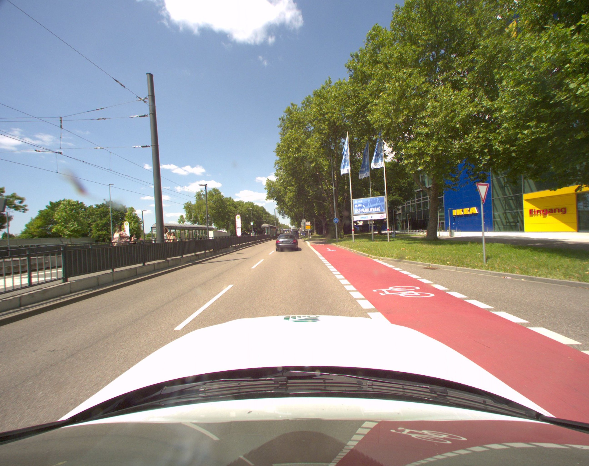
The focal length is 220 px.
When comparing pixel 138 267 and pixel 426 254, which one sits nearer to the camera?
pixel 138 267

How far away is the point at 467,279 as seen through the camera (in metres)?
6.44

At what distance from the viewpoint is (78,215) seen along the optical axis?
118ft

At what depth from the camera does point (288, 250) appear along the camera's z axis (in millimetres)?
17504

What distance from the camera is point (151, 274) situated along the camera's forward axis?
801cm

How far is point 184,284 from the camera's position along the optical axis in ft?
21.8

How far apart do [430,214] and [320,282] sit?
1806cm

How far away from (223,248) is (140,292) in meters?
11.8

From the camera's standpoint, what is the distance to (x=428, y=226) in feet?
66.7

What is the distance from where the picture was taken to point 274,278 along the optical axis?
7366mm

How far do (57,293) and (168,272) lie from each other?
3.71 m

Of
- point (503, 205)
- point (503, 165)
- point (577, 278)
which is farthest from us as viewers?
point (503, 205)

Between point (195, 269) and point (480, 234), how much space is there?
124 ft

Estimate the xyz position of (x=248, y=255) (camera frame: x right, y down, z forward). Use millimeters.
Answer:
(-3413, 1621, 15030)

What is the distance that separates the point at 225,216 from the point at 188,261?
71612mm

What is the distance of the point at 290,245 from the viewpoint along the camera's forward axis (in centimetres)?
1693

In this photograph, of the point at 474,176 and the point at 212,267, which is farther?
the point at 474,176

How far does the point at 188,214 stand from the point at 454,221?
7585 centimetres

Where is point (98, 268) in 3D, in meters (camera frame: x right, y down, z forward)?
(-5.96, 1.09, 6.58)

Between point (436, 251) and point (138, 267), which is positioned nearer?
point (138, 267)

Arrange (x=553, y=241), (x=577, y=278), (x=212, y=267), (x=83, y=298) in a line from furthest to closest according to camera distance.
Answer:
(x=553, y=241) → (x=212, y=267) → (x=577, y=278) → (x=83, y=298)

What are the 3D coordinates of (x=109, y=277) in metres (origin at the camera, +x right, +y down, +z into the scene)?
(-5.78, 1.36, 6.72)

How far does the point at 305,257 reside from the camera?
13.3 m
